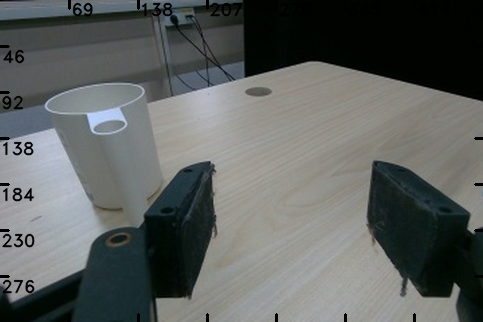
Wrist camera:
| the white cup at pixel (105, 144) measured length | 4.6 inches |
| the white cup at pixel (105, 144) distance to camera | 7.5 inches |
